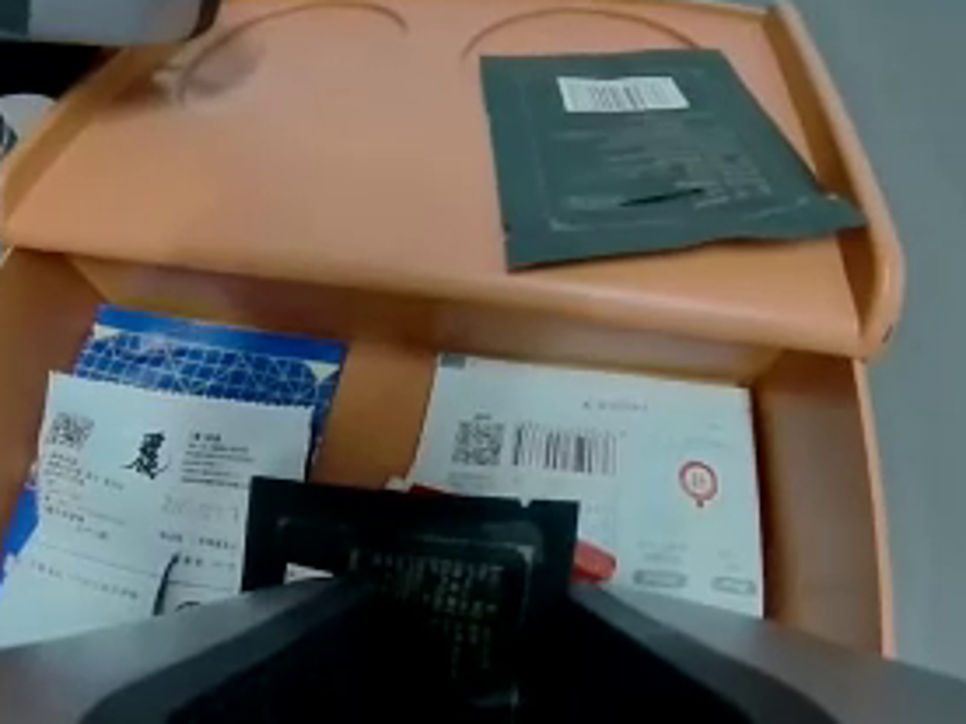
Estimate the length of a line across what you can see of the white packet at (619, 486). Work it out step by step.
Real span ≈ 9.5 cm
Edges: (415, 464), (756, 502)
Apparent span = √((756 − 415)² + (502 − 464)²) = 343 px
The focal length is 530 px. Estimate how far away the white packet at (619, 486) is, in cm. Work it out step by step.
Distance = focal length × real span ÷ apparent span = 530 × 9.5 ÷ 343 = 14.7 cm
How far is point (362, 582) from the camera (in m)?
0.098
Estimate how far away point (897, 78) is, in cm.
28.0
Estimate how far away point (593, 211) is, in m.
0.111
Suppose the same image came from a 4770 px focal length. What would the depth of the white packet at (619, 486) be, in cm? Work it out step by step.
Distance = focal length × real span ÷ apparent span = 4770 × 9.5 ÷ 343 = 132.1 cm
